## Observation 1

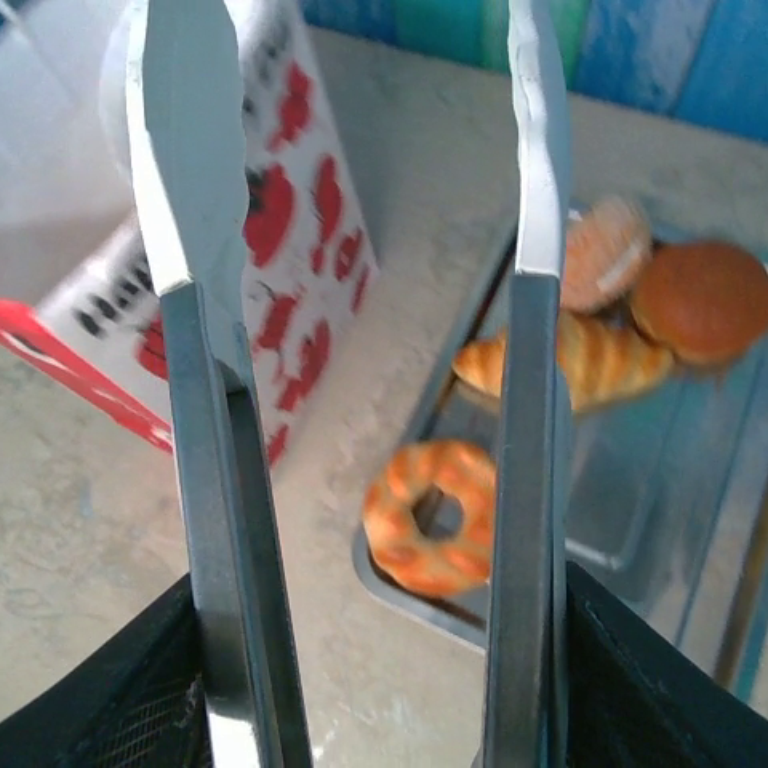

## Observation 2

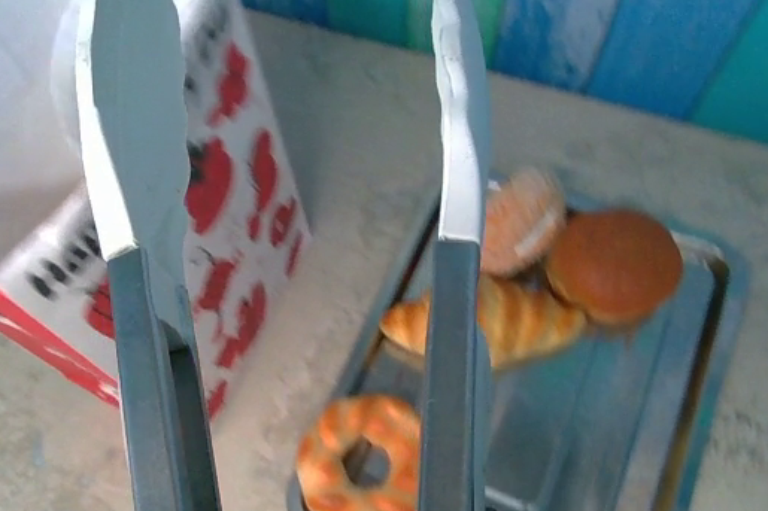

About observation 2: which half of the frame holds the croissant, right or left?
right
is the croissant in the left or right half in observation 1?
right
